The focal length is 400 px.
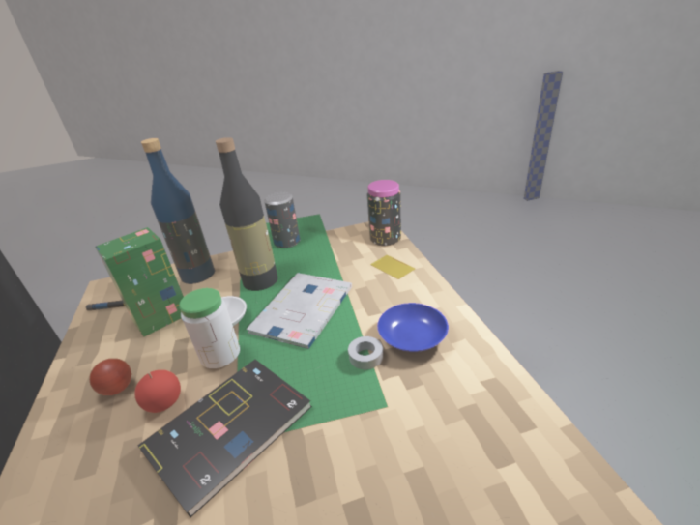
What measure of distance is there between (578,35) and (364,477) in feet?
8.693

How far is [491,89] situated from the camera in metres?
2.565

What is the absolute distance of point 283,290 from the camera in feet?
2.654

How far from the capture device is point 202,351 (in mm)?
631

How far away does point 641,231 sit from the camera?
2298mm

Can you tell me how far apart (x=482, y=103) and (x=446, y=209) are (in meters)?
0.716

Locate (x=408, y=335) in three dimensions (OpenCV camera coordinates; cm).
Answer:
(9.9, 12.5, 67.6)

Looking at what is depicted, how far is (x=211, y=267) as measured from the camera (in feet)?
2.926

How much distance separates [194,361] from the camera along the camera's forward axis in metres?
0.677

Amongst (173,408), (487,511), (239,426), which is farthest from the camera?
(173,408)

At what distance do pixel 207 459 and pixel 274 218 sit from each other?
54.7 cm

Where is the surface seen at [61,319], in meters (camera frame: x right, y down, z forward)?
(-1.493, 0.296, 2.076)

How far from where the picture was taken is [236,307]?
2.539 feet

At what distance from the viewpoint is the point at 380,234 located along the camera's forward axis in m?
0.919

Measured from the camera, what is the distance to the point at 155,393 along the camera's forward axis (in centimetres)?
56.4

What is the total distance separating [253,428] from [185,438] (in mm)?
92

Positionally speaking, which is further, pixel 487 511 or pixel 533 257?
pixel 533 257

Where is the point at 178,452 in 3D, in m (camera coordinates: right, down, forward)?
(-0.224, 0.247, 0.520)

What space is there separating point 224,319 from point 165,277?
7.16 inches

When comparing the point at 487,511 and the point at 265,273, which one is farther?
the point at 265,273

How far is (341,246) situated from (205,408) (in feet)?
1.623

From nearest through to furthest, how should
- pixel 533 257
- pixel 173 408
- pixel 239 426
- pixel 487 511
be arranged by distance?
pixel 487 511 < pixel 239 426 < pixel 173 408 < pixel 533 257
